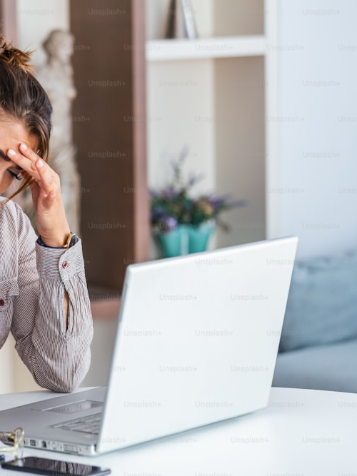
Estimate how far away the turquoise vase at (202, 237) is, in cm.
523.4
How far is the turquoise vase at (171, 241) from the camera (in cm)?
522.2
